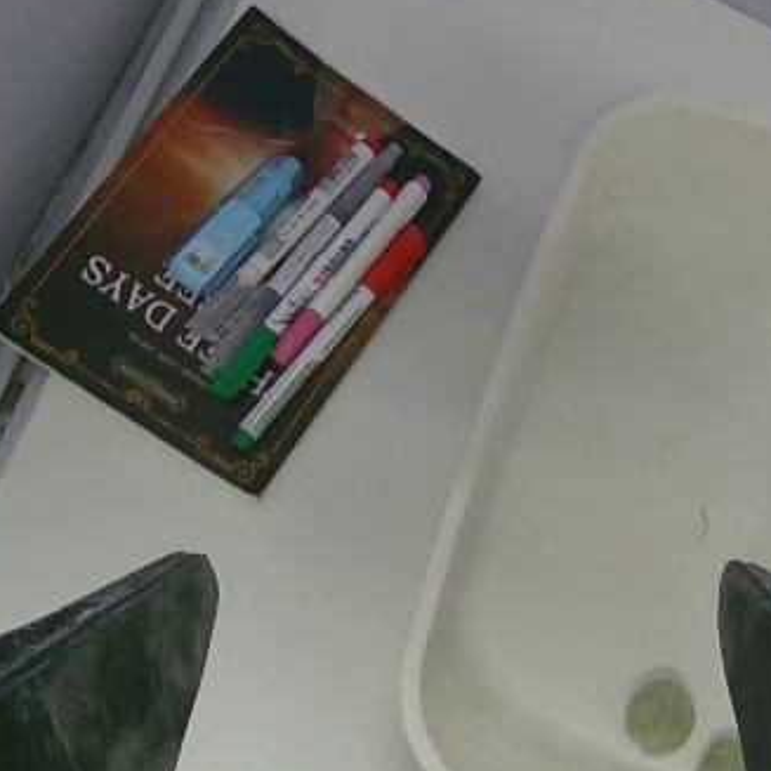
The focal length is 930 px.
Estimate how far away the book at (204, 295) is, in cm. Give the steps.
Actual size ≈ 20.8 cm
Edge pixels: (120, 411), (356, 87)
Size in pixels = √((356 - 120)² + (411 - 87)²) = 401 px
Depth = focal length · actual size / size in pixels = 930 · 20.8 / 401 = 48.2 cm
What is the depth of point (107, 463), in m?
0.44
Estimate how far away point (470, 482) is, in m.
0.40
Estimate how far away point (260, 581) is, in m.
0.45
